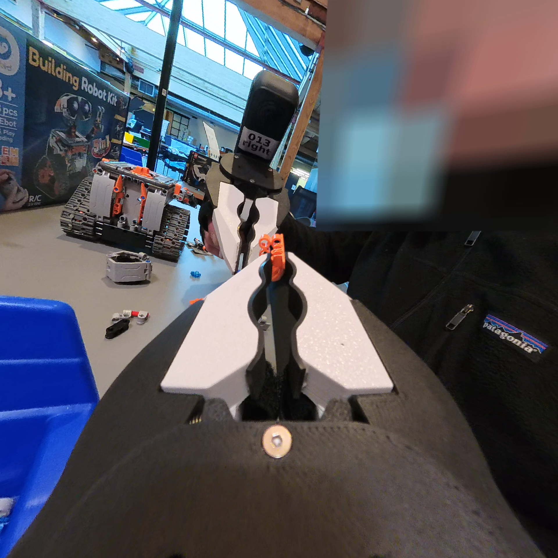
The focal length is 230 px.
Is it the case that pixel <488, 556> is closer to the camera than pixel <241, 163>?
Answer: Yes.
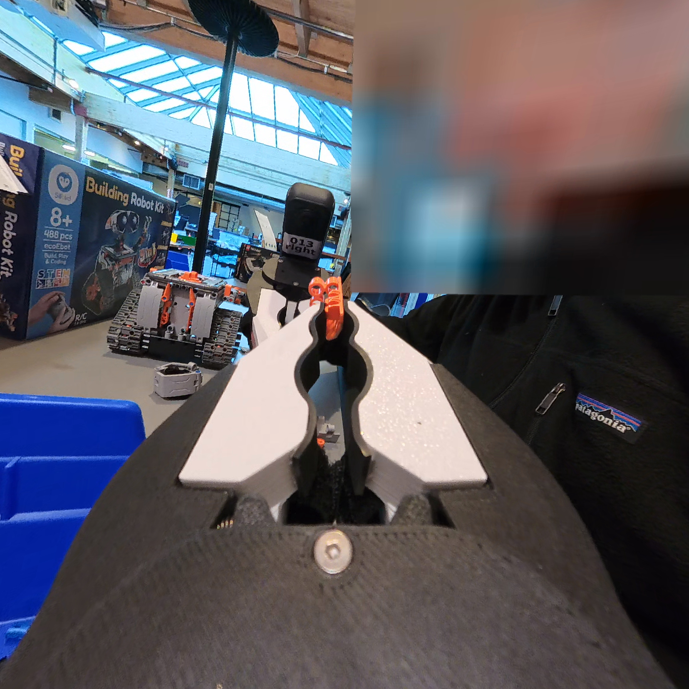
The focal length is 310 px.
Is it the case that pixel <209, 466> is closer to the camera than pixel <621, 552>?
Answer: Yes.
